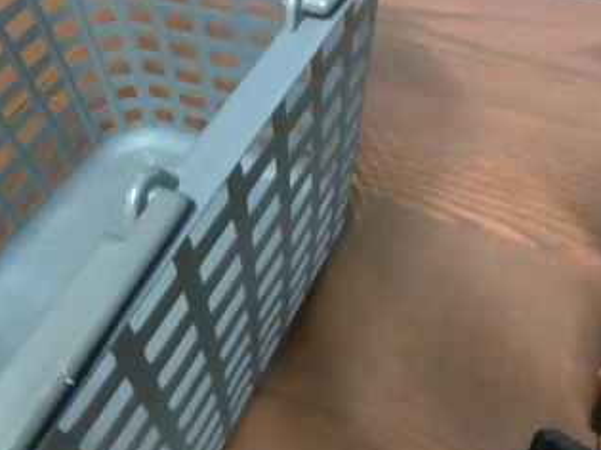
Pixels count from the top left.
[request] What distance is the spot at pixel column 260, row 349 from the camera at (centimetres)? Return JSON.
[reply] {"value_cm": 35.8}
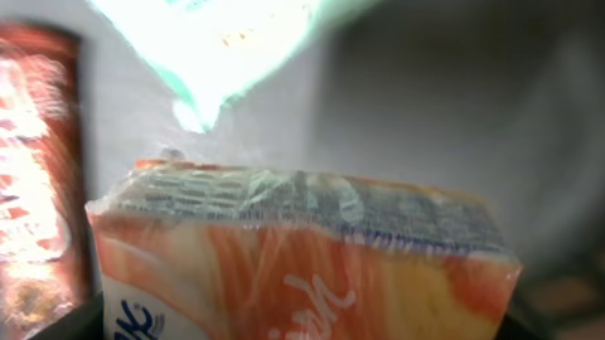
[request] What distance is the spot at pixel column 175, row 326 from the camera at (centimetres)? Return JSON.
[reply] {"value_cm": 7.0}
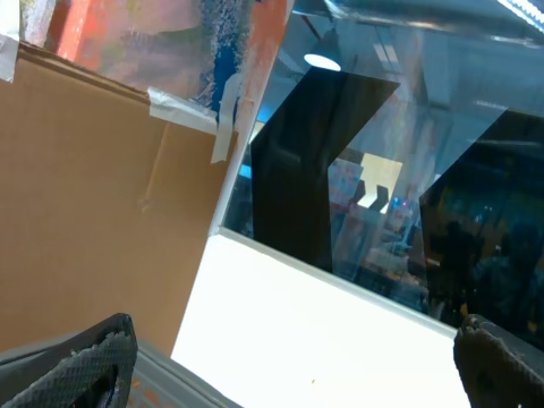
[request] What distance is the spot at pixel column 311, row 268 from the camera at (centimetres)? Return JSON.
[reply] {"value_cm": 80.0}
